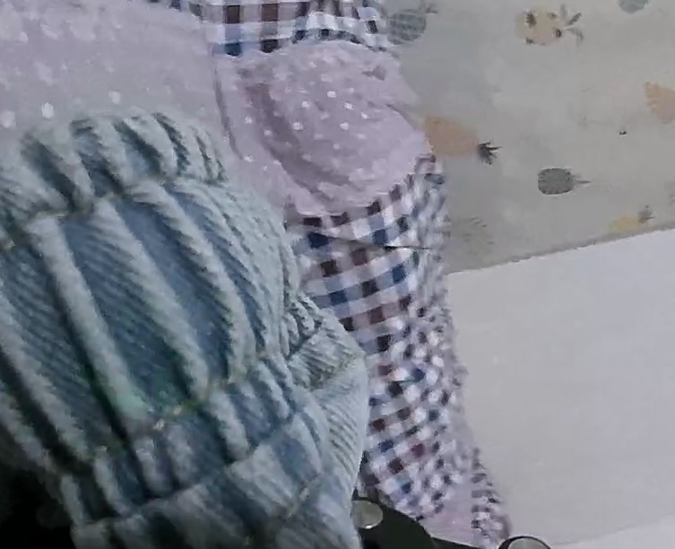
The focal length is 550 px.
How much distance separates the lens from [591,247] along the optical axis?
125.3cm

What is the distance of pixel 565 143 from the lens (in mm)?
1170

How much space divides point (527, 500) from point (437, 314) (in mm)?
980

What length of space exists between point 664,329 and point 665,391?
0.205 meters

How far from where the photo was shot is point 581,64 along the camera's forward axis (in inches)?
43.46

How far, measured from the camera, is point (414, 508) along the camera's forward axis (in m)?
0.901

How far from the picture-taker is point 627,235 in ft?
4.075

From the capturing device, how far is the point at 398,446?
2.829 feet

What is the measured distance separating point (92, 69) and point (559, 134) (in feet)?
3.637

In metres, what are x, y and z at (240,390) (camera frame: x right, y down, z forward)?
(-0.012, 0.014, 0.067)

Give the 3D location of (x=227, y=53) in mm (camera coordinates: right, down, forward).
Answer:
(-121, -261, 608)

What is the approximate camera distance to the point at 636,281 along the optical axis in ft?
4.189

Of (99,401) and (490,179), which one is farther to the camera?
(490,179)

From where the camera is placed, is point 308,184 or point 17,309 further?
point 308,184

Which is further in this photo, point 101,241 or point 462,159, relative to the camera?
point 462,159

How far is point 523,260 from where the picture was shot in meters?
1.270

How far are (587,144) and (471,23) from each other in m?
0.378

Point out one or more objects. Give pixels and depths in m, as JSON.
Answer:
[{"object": "pineapple-print cloth", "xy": [637, 3], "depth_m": 1.042}]
